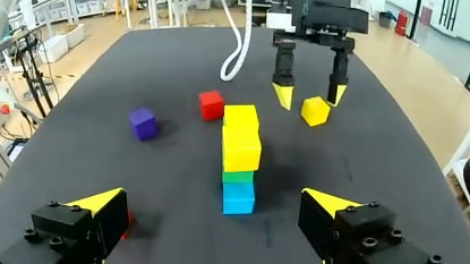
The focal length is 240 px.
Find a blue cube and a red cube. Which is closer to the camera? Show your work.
Blue cube: pixel (239, 196), depth ≈ 22.2 cm
Red cube: pixel (211, 100), depth ≈ 35.1 cm
Compare the depths: 22.2 < 35.1
Answer: blue cube
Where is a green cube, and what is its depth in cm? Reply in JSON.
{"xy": [229, 176], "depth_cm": 22.6}
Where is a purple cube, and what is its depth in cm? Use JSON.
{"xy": [143, 121], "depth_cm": 31.0}
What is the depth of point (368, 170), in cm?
27.1
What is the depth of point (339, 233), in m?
0.067
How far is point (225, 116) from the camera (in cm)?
22.5
